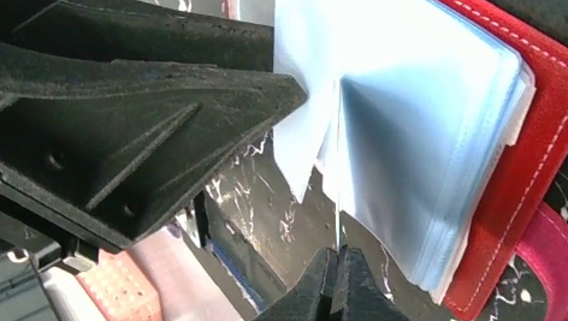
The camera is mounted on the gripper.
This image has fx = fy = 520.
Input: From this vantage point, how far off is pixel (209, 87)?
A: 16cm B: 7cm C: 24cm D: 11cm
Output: A
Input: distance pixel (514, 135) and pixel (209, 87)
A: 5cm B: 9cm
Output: B
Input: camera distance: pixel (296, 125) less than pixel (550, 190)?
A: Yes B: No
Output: B
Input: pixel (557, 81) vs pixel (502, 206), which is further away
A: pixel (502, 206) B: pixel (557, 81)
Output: A
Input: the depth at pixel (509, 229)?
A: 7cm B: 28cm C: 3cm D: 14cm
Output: D
